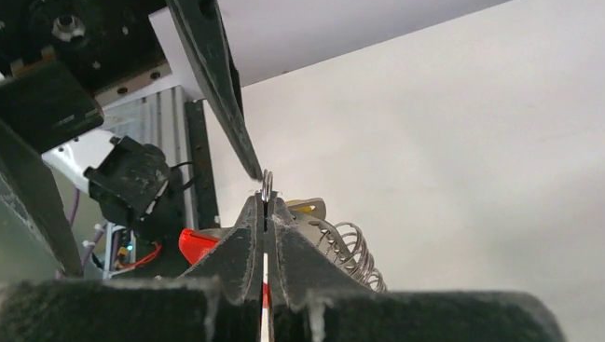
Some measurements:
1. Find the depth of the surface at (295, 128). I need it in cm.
Roughly 62.0 cm
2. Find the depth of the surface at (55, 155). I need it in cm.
Roughly 40.9 cm
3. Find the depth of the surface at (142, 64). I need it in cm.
Roughly 20.3 cm
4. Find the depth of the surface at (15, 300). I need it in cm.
Roughly 3.1 cm
